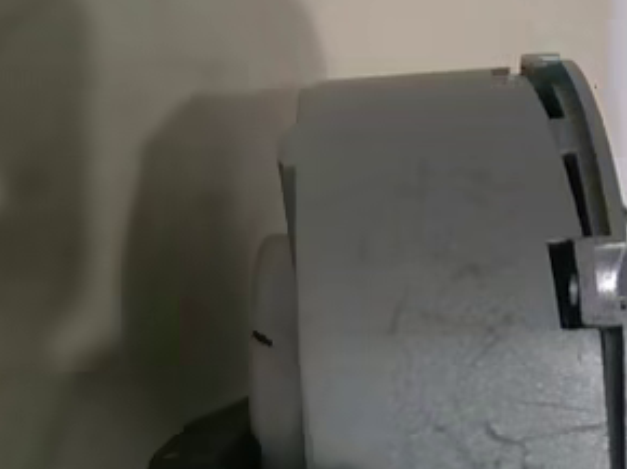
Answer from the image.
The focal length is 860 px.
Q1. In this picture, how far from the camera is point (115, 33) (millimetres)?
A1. Approximately 131 mm.

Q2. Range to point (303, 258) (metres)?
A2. Approximately 0.08 m.

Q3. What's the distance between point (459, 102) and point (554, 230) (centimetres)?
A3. Approximately 2 cm.

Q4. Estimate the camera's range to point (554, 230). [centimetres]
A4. Approximately 8 cm.

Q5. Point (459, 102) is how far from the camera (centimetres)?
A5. Approximately 10 cm.

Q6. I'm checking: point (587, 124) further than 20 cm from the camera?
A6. No.

